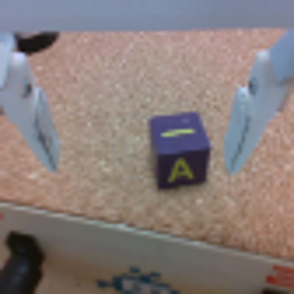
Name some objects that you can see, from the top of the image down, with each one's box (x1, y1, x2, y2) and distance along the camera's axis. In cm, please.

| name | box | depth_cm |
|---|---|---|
| black round object | [14, 32, 60, 56] | 35.5 |
| purple letter cube | [150, 112, 210, 189] | 22.9 |
| black plastic part | [0, 231, 46, 294] | 28.1 |

